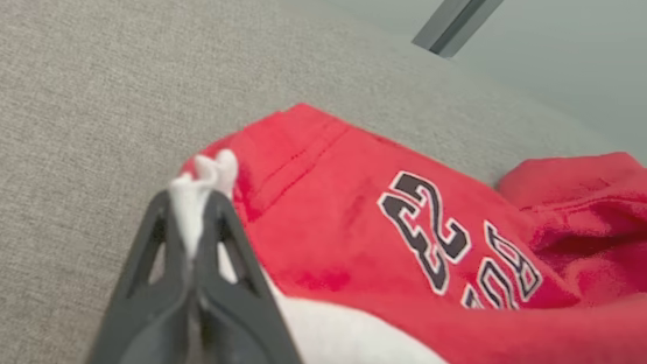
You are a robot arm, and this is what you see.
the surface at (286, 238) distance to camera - 5.4 in.
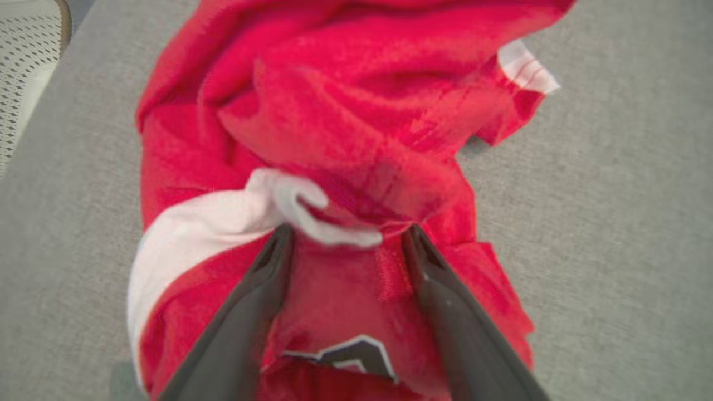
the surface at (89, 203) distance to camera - 4.3 in.
